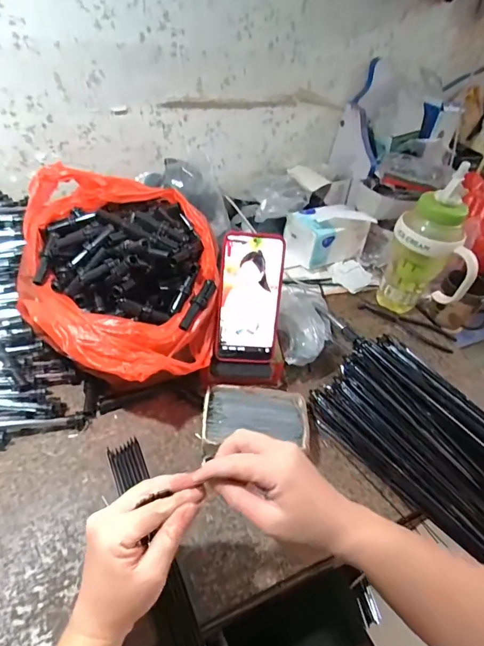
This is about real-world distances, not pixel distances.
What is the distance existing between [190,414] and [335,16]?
72.9 centimetres

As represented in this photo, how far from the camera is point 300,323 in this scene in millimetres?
566

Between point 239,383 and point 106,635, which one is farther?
point 239,383

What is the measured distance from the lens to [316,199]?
2.897 feet

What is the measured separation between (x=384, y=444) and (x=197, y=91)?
2.109 ft

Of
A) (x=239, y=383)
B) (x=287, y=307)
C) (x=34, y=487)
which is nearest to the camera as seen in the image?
(x=34, y=487)

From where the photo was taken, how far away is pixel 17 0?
511 millimetres

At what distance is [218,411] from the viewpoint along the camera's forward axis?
50.1cm

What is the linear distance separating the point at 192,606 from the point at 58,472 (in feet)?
0.665

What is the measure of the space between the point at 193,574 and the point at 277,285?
0.329 m

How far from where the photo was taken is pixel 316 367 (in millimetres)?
621

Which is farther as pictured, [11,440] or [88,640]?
[11,440]

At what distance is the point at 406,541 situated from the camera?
1.001 feet

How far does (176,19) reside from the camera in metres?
0.599

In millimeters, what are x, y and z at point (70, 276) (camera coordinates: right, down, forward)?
(-215, -58, 493)

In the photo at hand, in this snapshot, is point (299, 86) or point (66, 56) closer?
point (66, 56)

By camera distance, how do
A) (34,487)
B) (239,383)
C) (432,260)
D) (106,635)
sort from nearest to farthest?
(106,635), (34,487), (239,383), (432,260)

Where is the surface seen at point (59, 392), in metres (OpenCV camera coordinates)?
(-0.240, 0.092, 0.520)

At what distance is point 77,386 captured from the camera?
527 mm

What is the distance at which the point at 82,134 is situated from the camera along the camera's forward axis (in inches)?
25.78

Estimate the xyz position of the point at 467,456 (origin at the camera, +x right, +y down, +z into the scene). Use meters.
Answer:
(0.284, 0.169, 0.497)

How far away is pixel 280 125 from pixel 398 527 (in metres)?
0.748

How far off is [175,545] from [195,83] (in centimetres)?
69.4
